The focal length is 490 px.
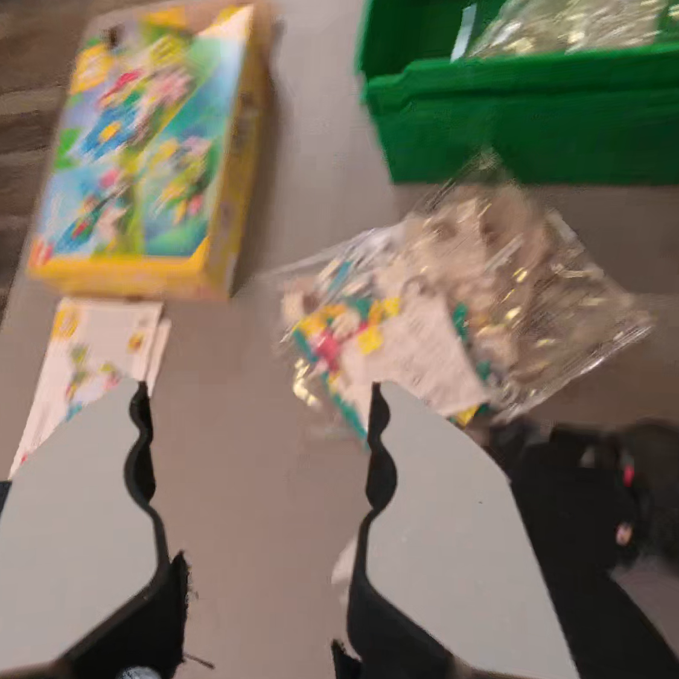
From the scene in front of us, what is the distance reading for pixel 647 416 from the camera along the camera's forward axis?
1.200 feet

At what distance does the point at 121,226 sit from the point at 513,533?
0.441 metres

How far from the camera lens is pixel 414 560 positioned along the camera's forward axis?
0.074 meters

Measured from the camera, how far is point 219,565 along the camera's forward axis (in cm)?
37.0

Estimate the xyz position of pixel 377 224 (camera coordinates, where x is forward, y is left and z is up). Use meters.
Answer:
(0.460, -0.026, 0.094)

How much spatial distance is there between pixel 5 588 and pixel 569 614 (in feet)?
0.263

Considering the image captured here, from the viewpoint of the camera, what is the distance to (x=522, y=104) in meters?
0.358

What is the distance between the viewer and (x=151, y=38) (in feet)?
1.637

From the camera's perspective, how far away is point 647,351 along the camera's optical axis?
38.3 centimetres

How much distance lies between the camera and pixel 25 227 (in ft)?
5.036

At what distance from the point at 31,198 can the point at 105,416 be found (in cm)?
183.7

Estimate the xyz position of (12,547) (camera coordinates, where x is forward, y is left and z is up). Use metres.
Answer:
(0.064, 0.051, -0.033)

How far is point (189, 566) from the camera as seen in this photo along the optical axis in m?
0.373

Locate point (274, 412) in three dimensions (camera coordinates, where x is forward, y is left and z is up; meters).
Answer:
(0.412, 0.059, -0.067)

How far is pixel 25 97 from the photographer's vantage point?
174.1cm
